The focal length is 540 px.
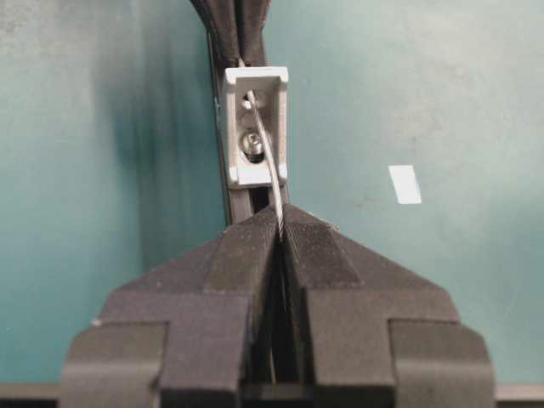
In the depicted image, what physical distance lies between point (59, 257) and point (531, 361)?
157 millimetres

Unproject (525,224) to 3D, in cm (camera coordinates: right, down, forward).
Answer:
(11.0, 1.0, 22.5)

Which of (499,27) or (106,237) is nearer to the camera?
(106,237)

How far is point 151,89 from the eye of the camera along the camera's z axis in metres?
0.227

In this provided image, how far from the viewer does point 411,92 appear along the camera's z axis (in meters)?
0.246

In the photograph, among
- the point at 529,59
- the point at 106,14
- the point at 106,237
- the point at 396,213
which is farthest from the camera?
the point at 529,59

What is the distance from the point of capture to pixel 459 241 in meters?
0.218

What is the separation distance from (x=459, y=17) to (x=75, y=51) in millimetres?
185

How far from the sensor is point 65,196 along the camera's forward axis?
0.664ft

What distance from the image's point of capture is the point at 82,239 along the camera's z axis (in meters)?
0.197

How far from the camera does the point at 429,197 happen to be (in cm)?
22.4

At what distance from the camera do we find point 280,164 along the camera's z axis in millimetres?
173

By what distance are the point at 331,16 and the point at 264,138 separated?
11.5 cm

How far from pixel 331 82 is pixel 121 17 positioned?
3.85 inches

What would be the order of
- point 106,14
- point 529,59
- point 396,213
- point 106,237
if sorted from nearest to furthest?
point 106,237
point 396,213
point 106,14
point 529,59

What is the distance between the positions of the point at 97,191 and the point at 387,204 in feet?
0.376

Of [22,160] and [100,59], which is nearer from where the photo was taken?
[22,160]

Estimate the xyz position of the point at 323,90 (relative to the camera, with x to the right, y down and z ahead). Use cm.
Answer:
(2.7, -4.9, 24.0)

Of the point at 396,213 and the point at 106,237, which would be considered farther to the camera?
the point at 396,213

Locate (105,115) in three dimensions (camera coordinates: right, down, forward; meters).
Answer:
(-0.063, -0.035, 0.219)

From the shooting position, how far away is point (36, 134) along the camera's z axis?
0.211 metres

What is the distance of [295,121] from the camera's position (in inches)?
9.10
